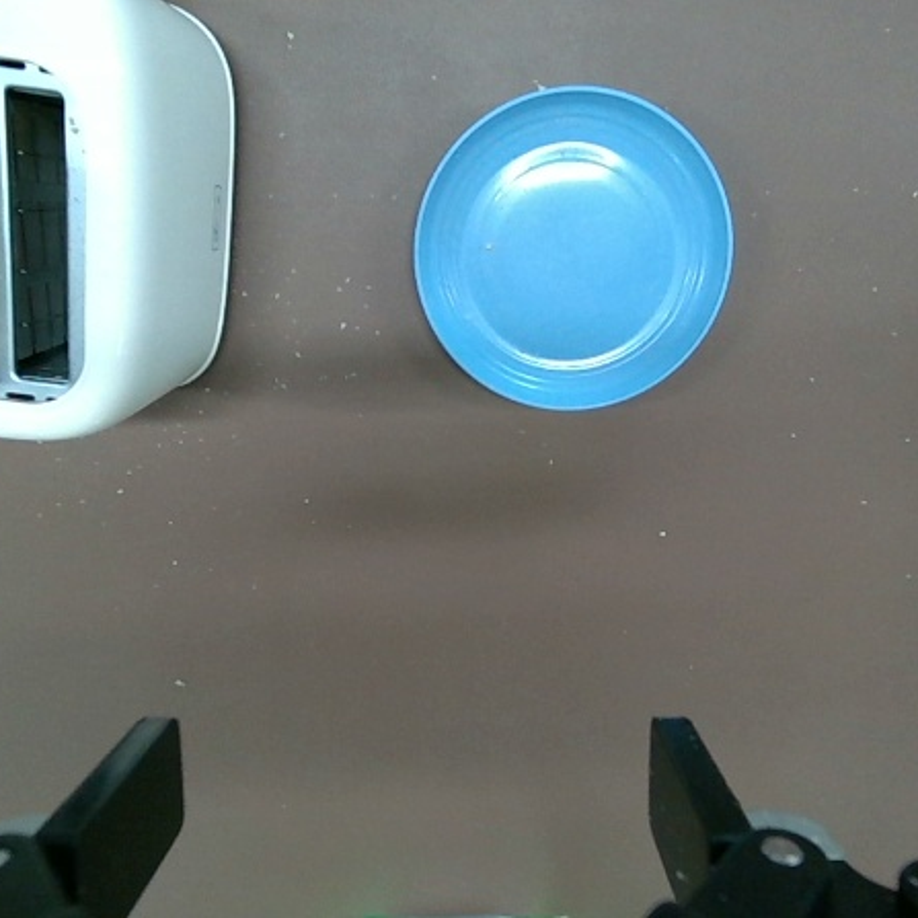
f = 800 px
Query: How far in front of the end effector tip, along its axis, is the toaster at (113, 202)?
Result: 20 centimeters
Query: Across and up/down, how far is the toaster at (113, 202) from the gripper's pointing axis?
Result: Left 15 centimeters; up 15 centimeters
